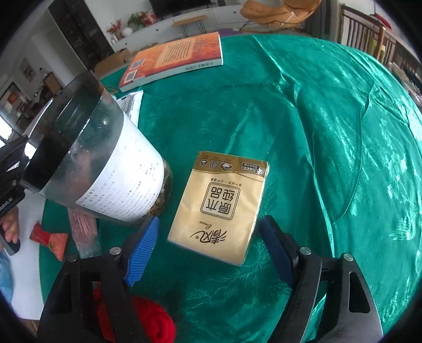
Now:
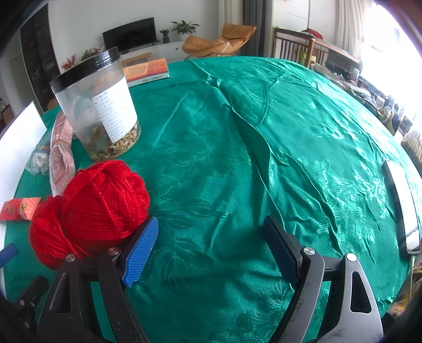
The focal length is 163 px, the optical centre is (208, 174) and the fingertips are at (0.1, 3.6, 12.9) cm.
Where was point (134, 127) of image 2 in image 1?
[160, 192]
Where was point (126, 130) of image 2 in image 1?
[148, 205]
